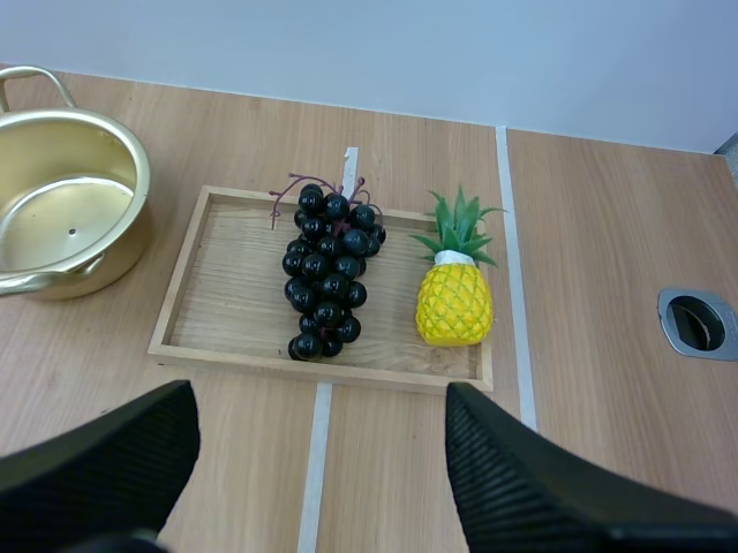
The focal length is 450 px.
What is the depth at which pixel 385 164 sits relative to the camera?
46.5cm

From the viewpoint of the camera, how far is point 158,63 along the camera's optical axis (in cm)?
46.5

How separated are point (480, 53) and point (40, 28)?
17.03 inches

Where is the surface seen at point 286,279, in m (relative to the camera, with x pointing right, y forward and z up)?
(-0.073, 0.383, 0.001)

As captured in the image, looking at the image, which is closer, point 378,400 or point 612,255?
point 378,400

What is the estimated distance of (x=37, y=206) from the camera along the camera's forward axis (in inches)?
15.46

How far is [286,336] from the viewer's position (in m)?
0.360

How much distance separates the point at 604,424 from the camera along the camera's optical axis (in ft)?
1.187

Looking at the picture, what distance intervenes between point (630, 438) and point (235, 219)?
0.383 m

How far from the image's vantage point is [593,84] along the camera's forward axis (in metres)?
0.451

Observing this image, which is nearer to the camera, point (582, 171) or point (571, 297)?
point (571, 297)

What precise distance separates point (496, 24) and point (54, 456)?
0.453 metres

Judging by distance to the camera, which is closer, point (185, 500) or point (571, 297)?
point (185, 500)

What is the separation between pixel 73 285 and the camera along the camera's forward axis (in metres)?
0.337

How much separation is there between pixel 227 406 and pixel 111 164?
0.245m

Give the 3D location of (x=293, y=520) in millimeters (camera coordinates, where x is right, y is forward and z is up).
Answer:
(-54, 309, -167)

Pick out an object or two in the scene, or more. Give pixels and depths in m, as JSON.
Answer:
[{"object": "wooden tray", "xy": [224, 278], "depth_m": 0.378}, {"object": "round metal grommet", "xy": [698, 320], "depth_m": 0.414}, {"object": "yellow pineapple", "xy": [456, 294], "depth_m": 0.329}, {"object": "gold pot", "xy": [59, 212], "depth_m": 0.394}]

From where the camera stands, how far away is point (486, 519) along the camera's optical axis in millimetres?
84
